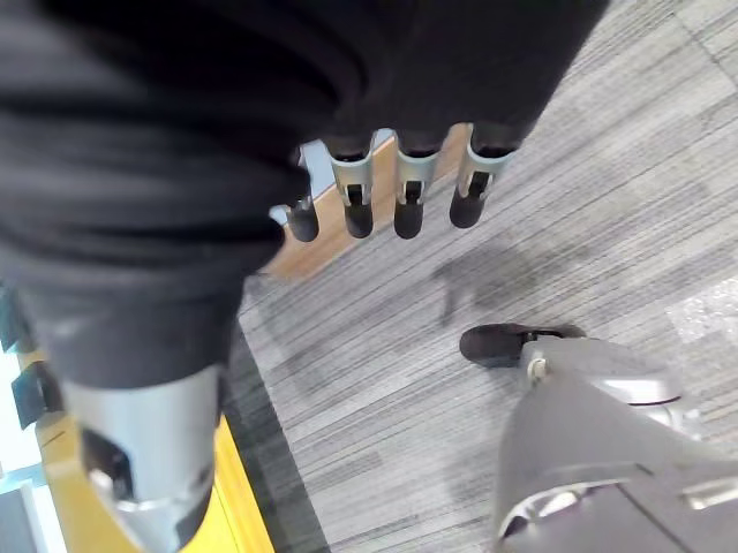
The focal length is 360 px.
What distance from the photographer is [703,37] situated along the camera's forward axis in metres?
0.50

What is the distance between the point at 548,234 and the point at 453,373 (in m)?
0.28

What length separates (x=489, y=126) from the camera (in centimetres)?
11.2

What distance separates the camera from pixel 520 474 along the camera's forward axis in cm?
21.6

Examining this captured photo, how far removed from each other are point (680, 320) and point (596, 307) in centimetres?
10.5

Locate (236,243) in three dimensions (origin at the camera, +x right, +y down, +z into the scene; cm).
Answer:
(-1.9, -0.9, 6.1)

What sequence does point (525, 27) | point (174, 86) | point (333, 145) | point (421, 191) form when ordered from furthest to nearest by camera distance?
point (421, 191) → point (333, 145) → point (525, 27) → point (174, 86)

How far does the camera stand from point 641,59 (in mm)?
532

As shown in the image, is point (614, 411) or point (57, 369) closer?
point (57, 369)

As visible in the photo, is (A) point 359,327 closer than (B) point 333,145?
No

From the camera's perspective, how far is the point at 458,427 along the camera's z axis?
636 millimetres

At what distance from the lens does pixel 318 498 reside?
74.5cm

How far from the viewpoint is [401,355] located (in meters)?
0.67

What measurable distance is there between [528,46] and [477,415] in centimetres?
63.1

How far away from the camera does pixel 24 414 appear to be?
28.69 inches

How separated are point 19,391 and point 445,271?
86.8 centimetres

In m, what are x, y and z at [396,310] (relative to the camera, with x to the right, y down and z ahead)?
(0.082, 0.029, 0.676)

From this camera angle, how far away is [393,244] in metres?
0.67

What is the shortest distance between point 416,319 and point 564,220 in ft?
0.93

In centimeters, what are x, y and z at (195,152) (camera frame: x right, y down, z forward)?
(-2.2, -2.0, 5.1)

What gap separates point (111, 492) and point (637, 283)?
66.5 centimetres

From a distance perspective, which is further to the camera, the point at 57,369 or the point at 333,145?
the point at 333,145

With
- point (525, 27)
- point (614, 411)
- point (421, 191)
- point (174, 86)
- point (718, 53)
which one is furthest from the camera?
point (718, 53)
